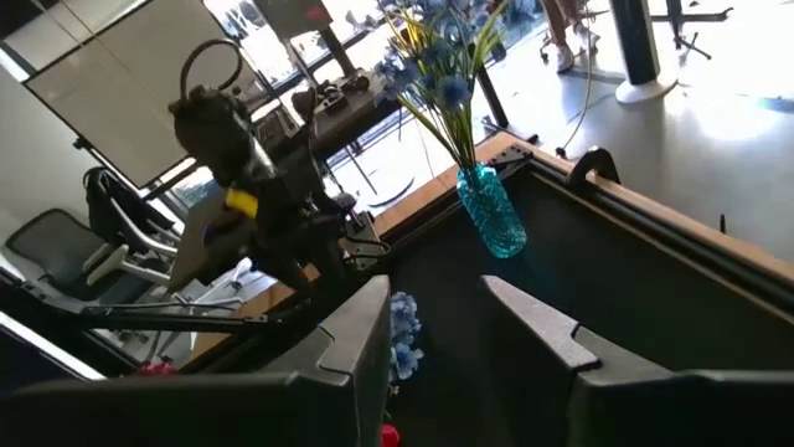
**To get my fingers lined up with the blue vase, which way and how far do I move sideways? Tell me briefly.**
8.3 cm to the right, more or less.

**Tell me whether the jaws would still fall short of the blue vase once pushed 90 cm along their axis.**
no

